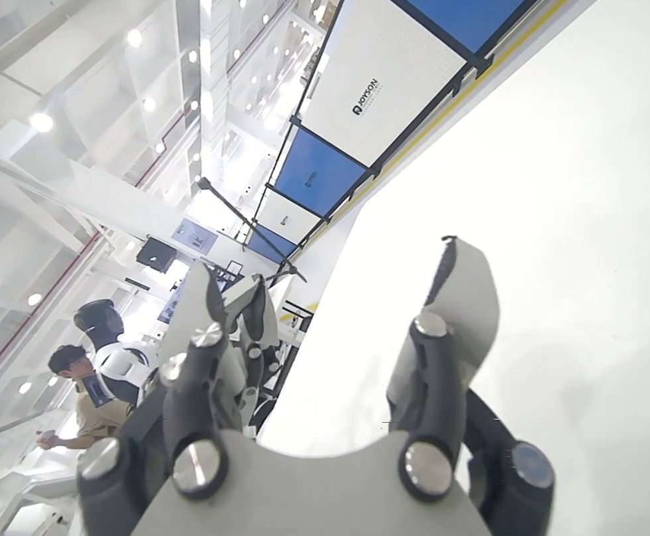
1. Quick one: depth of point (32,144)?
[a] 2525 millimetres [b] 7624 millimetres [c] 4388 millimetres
c
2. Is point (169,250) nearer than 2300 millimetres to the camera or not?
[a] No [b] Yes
a
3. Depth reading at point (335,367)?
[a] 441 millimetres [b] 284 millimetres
a
